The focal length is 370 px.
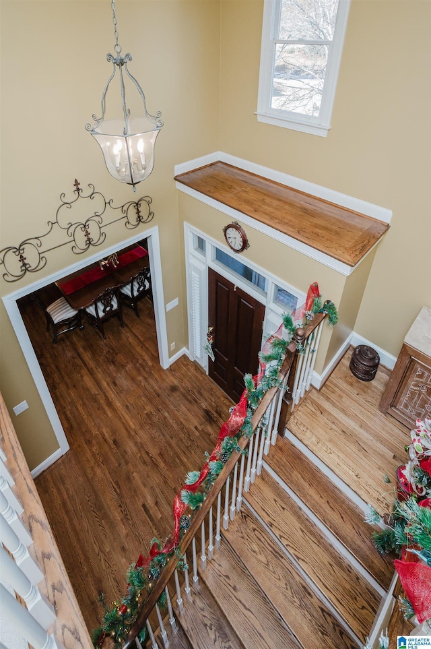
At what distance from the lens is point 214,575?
276cm

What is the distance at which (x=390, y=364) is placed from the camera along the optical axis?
4.09 meters

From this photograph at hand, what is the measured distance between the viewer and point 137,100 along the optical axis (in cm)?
367

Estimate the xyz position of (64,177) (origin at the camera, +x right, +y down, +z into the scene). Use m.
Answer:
(-1.41, -1.37, 3.48)

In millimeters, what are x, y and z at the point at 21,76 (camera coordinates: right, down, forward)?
(-1500, -1913, 2877)

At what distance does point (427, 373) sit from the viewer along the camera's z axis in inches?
119

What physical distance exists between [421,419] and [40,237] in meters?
3.86

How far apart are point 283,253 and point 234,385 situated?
98.9 inches

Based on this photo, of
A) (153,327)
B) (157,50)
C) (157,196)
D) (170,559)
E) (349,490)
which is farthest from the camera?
(153,327)

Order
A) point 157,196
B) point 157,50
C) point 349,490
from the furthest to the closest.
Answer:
point 157,196
point 157,50
point 349,490

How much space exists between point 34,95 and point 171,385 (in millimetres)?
4087

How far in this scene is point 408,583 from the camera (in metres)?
1.72

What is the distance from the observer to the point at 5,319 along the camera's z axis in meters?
3.61

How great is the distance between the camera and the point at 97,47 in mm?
3193

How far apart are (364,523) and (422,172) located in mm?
2830

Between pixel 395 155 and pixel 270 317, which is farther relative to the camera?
pixel 270 317

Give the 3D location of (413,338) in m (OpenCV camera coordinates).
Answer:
(1.65, 0.12, 3.10)

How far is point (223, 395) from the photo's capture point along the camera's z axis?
18.9 feet

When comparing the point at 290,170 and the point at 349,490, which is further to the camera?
the point at 290,170

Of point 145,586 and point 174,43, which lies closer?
point 145,586

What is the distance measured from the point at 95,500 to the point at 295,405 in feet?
9.22

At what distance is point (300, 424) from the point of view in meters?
3.45

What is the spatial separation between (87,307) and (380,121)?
5.12 meters
